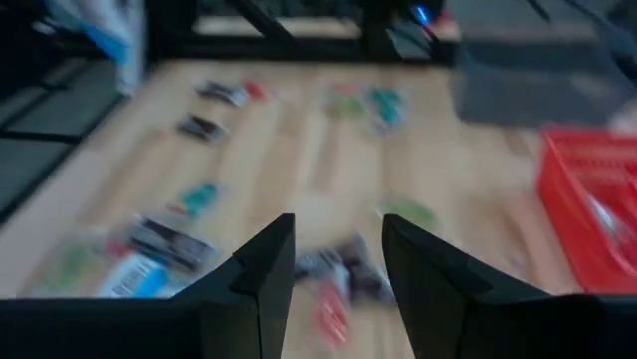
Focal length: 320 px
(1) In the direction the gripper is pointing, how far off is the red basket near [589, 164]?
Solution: 202 mm
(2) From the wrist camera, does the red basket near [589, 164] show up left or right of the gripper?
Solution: right
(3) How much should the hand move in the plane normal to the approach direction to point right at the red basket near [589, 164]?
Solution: right by 255 mm; down by 42 mm
